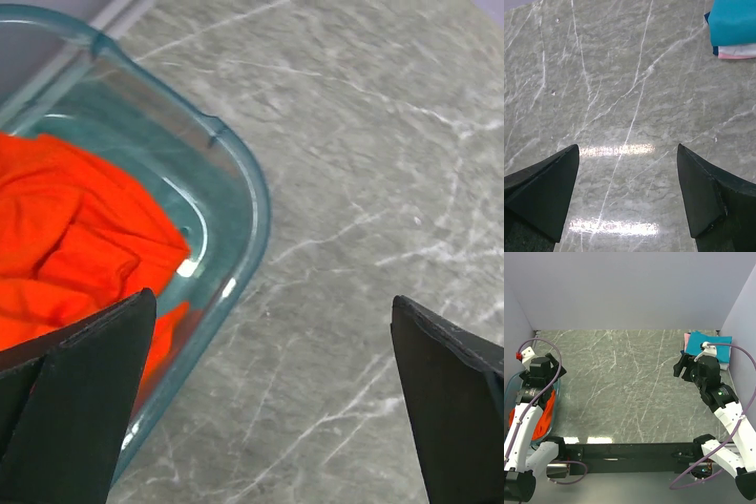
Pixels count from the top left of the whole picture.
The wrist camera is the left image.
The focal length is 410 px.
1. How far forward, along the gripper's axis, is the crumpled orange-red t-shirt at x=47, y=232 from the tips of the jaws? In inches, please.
4.6 in
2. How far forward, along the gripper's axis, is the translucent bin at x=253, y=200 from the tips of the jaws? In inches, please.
5.1 in
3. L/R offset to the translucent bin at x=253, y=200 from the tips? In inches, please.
left by 0.8 in
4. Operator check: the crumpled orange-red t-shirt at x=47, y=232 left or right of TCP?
left
